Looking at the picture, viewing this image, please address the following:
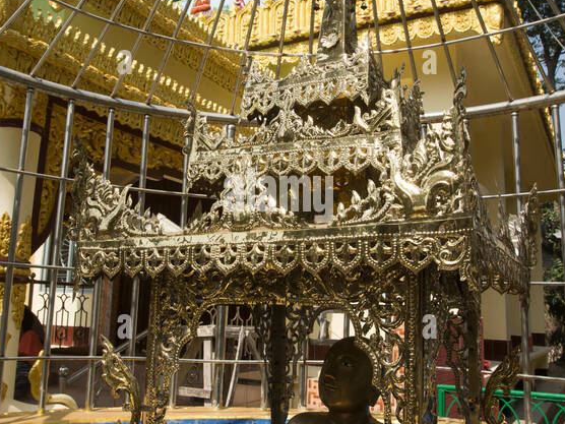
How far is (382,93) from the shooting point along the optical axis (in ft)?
20.0

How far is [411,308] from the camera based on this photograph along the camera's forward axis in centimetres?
470

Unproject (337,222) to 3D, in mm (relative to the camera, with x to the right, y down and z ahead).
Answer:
(435, 88, 4837)

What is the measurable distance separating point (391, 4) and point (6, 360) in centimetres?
1101

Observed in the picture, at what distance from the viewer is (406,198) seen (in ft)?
15.2

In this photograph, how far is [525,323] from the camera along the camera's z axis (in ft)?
23.2

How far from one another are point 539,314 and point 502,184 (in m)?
8.42

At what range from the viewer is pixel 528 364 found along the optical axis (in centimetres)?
897

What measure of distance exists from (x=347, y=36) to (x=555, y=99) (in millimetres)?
4280

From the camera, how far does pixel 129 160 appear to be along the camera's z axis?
45.6ft

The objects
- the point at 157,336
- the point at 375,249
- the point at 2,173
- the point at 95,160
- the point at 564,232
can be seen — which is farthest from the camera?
the point at 95,160

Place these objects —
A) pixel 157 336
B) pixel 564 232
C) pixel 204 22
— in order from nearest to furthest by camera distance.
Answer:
pixel 157 336 → pixel 564 232 → pixel 204 22

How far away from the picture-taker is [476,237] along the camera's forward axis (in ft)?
15.1

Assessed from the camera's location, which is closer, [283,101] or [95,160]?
[283,101]

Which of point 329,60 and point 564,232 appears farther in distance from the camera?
point 564,232

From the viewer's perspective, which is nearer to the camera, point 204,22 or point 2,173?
point 2,173

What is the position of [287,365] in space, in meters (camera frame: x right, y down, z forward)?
(0.05, 1.85, 7.27)

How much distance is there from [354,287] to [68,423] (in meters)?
5.69

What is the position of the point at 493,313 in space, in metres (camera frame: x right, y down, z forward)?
(5.36, 2.61, 15.51)

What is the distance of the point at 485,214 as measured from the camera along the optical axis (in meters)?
5.54

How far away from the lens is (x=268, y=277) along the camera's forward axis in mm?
5266

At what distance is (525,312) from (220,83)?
11.0 m

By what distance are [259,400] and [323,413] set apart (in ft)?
23.7
